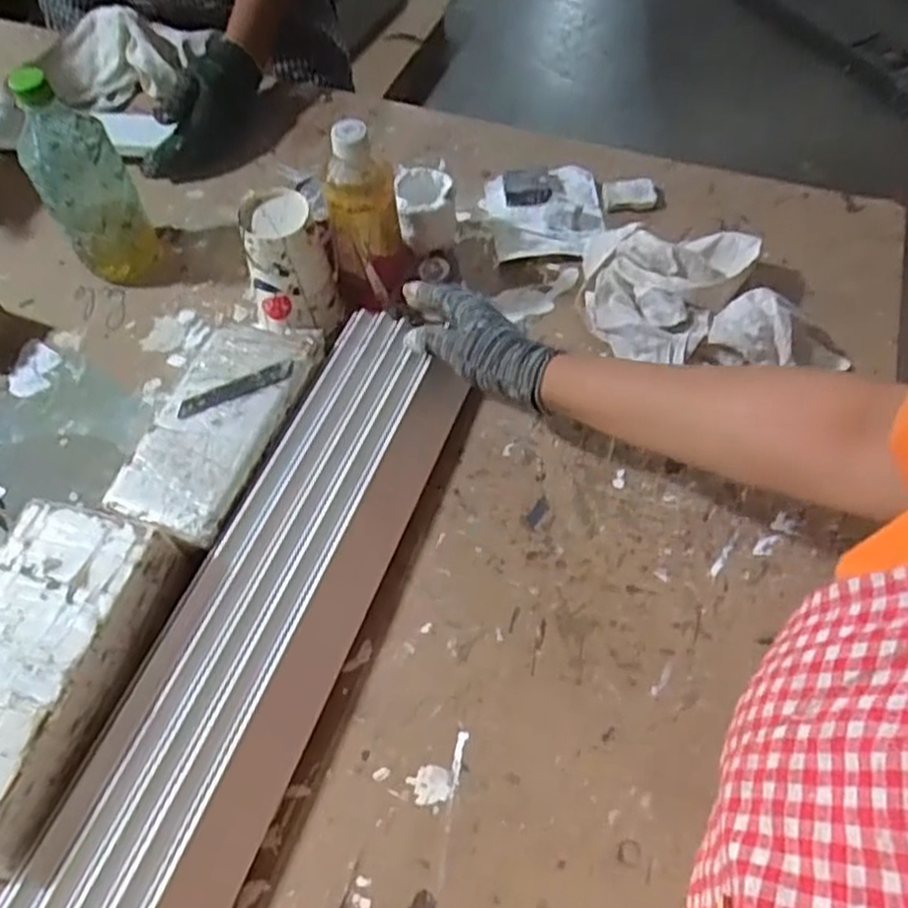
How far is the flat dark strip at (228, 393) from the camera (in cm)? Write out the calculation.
Opposite edges: (177, 412), (293, 366)
Real span ≈ 10.4 cm
Apparent span = √((293 - 177)² + (412 - 366)²) = 125 px
Focal length ≈ 750 px
Depth = focal length × real span / apparent span = 750 × 10.4 / 125 = 62.4 cm
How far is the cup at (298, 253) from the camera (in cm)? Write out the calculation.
Opposite edges: (275, 188), (303, 329)
Real span ≈ 13.2 cm
Apparent span = √((303 - 275)² + (329 - 188)²) = 144 px
Depth = focal length × real span / apparent span = 750 × 13.2 / 144 = 68.8 cm
